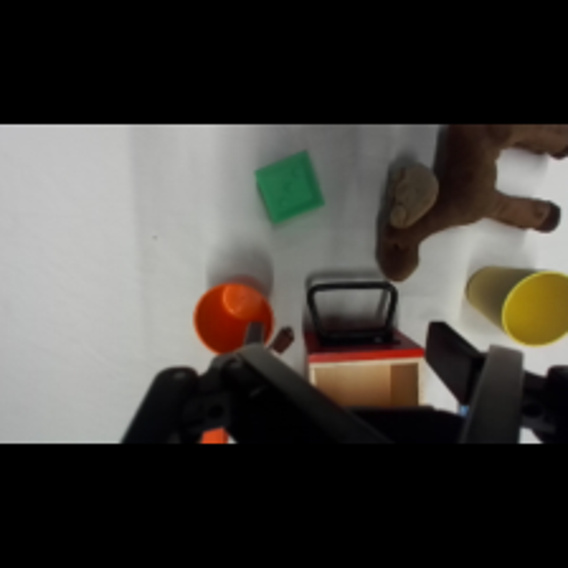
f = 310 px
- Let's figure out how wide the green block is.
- Just about 0.053 m.
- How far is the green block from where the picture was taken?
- Estimated at 0.310 m.
